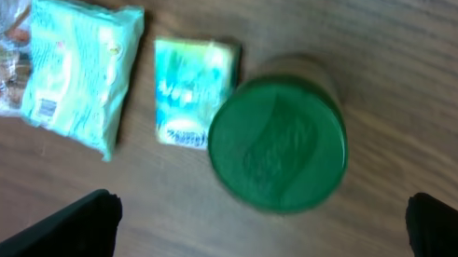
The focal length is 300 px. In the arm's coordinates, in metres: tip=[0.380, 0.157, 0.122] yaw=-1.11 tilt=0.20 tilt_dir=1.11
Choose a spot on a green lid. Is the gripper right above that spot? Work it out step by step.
Green lid: pixel (278, 152)
Going straight down, the gripper lands at: (280, 147)
Gap right in the picture ≈ -0.001 m
Gap up in the picture ≈ -0.002 m
Picture right, in the arm's axes = (cos(yaw), sin(yaw)) = (cos(-1.11), sin(-1.11)) = (0.445, -0.896)
Picture up, in the arm's axes = (-sin(yaw), cos(yaw)) = (0.896, 0.445)
Move = gap right × picture right + gap up × picture up = -0.001 × (0.445, -0.896) + (-0.002) × (0.896, 0.445) = (-0.002, 0.000) m
New position = tip + move = (0.380, 0.157) + (-0.002, 0.000) = (0.378, 0.157) m
Length of the move = √((-0.002)² + 0.000²) = 0.002 m
Lined up (within 0.02 m)? 0.002 < 0.02, so yes
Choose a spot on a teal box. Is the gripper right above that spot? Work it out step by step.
Teal box: pixel (195, 63)
Going straight down, the gripper lands at: (280, 147)
Gap right in the picture ≈ -0.060 m
Gap up in the picture ≈ 0.028 m
Picture right, in the arm's axes = (cos(yaw), sin(yaw)) = (cos(-1.11), sin(-1.11)) = (0.445, -0.896)
Picture up, in the arm's axes = (-sin(yaw), cos(yaw)) = (0.896, 0.445)
Move = gap right × picture right + gap up × picture up = -0.060 × (0.445, -0.896) + 0.028 × (0.896, 0.445) = (-0.002, 0.066) m
New position = tip + move = (0.380, 0.157) + (-0.002, 0.066) = (0.378, 0.223) m
Length of the move = √((-0.002)² + 0.066²) = 0.066 m
Lined up (within 0.02 m)? 0.066 ≥ 0.02, so no
